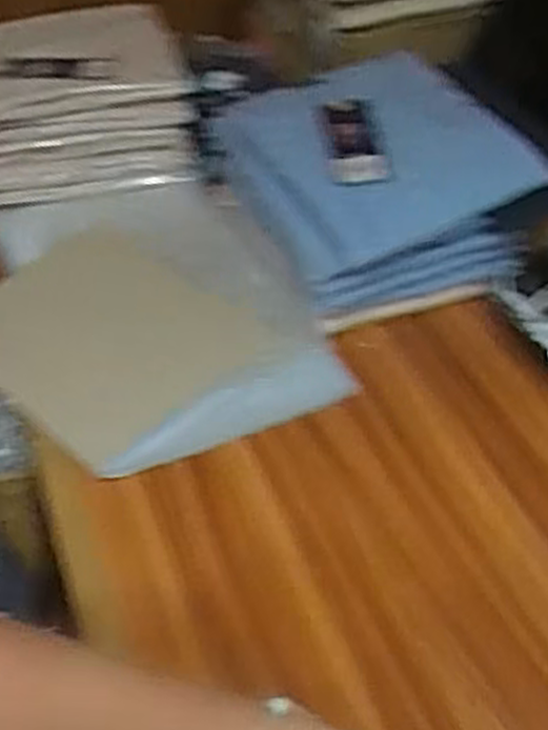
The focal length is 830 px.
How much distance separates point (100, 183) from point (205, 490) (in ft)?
1.417

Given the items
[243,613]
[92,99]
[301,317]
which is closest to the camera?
[243,613]

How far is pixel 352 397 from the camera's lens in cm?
70.6

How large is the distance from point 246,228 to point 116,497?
0.321 meters

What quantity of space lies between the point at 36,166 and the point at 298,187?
305 millimetres

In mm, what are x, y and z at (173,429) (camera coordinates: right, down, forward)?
(-87, 57, 727)

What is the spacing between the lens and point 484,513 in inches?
25.11

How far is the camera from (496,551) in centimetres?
61.9

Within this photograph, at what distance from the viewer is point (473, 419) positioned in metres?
0.687

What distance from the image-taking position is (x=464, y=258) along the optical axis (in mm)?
770

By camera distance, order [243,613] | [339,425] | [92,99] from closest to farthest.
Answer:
[243,613], [339,425], [92,99]

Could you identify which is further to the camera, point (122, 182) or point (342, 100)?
point (122, 182)

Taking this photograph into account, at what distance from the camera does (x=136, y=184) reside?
0.948m

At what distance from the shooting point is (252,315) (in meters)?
0.779

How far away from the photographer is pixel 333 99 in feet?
2.677

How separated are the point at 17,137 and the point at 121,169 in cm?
10.8

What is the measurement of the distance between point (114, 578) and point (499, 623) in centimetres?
29.1

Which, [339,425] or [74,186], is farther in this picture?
[74,186]

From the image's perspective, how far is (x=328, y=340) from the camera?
2.443 ft

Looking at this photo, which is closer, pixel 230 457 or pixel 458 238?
pixel 230 457

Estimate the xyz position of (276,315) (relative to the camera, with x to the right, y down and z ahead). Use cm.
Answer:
(0.2, -4.5, 76.6)

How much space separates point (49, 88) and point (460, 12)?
0.450m

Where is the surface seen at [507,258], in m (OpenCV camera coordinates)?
(0.220, -0.100, 0.783)
